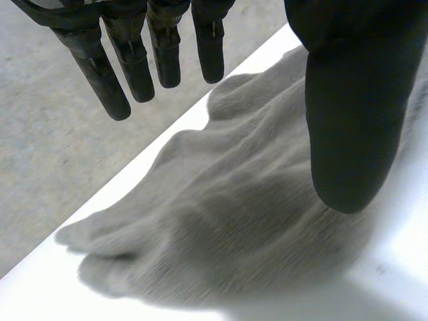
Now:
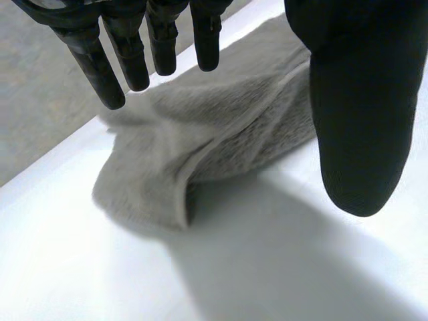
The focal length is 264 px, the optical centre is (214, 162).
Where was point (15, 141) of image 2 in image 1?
[10, 236]
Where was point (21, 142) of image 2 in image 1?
[15, 236]
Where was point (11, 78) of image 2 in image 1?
[7, 179]
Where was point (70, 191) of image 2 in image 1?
[51, 294]
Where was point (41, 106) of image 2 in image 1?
[34, 200]
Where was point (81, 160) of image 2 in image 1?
[66, 256]
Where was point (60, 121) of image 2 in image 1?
[53, 211]
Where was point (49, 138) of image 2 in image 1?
[43, 229]
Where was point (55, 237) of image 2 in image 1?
out of view
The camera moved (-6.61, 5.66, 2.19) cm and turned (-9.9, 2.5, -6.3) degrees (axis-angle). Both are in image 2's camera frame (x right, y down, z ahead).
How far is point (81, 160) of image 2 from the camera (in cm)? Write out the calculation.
In image 1: (66, 256)
Lens distortion: small
Corrected for the turn = (66, 256) rotated by (9.9, -2.5, 6.3) degrees = (50, 192)
Parallax in y = 192 - 160 = 32 px
Pixels from centre = 192 - 162 = 30 px
Depth = (focal length * move down - pixels from centre * move ahead) / parallax = (264 * 5.66 - 30 * 2.19) / 32 = (1494.24 - 65.7) / 32 = 1428.54 / 32 = 44.6 cm
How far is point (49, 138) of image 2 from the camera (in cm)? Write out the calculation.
In image 1: (43, 229)
Lens distortion: small
Corrected for the turn = (43, 229) rotated by (9.9, -2.5, 6.3) degrees = (26, 164)
Parallax in y = 164 - 138 = 26 px
Pixels from centre = 164 - 162 = 2 px
Depth = (focal length * move down - pixels from centre * move ahead) / parallax = (264 * 5.66 - 2 * 2.19) / 26 = (1494.24 - 4.38) / 26 = 1489.86 / 26 = 57.3 cm
